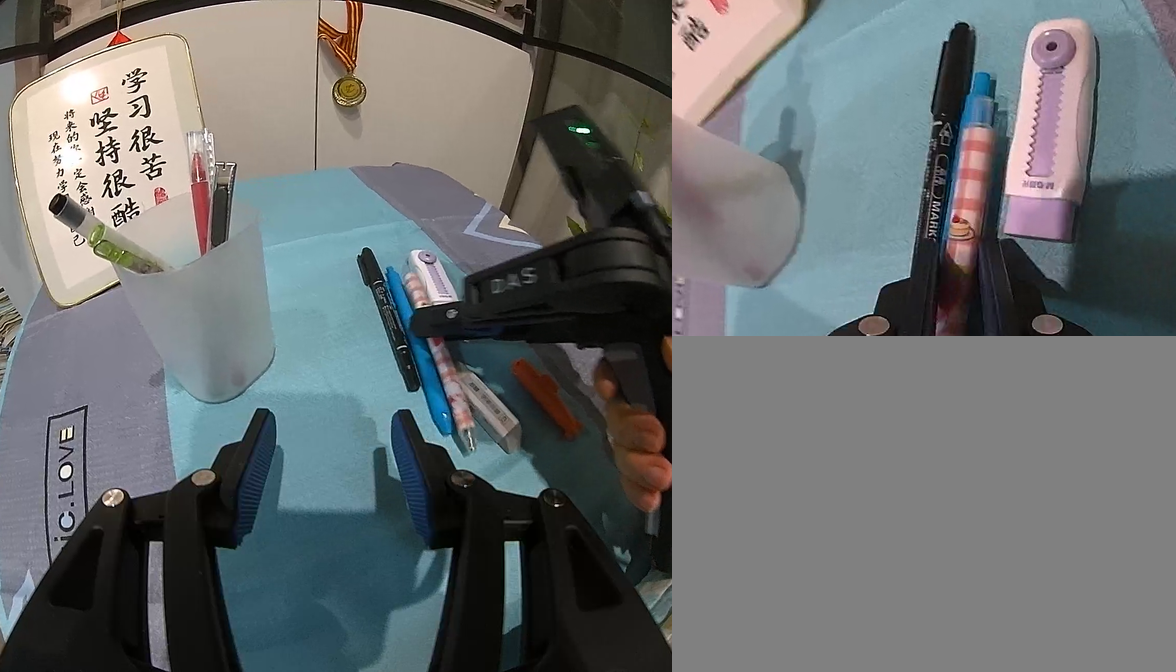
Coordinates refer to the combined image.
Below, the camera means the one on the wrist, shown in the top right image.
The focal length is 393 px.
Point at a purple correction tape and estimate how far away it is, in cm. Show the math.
Pixel: (1052, 133)
Edges: (1014, 123), (1093, 134)
Size in pixels = √((1093 − 1014)² + (134 − 123)²) = 80 px
Actual size ≈ 2.6 cm
Distance from the camera = focal length × actual size / size in pixels = 393 × 2.6 / 80 = 12.8 cm
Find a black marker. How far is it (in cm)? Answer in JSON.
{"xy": [944, 128], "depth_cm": 15.0}
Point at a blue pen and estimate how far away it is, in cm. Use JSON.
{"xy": [982, 90], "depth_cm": 14.7}
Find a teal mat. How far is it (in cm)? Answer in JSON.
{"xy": [865, 31], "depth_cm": 21.2}
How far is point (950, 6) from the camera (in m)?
0.184
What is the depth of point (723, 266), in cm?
15.7
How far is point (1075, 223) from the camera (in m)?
0.120
